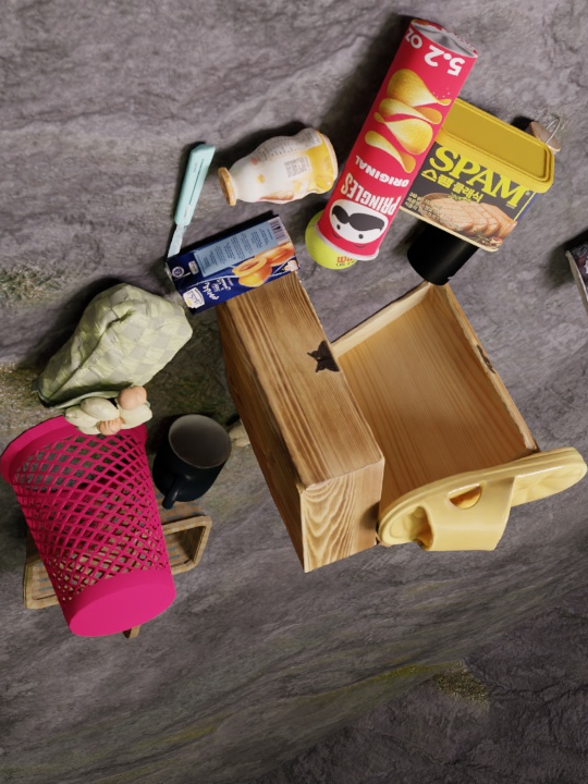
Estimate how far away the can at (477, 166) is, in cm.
102.4
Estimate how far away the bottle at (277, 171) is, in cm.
94.7
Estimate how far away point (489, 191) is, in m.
1.089
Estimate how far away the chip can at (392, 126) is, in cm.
94.7
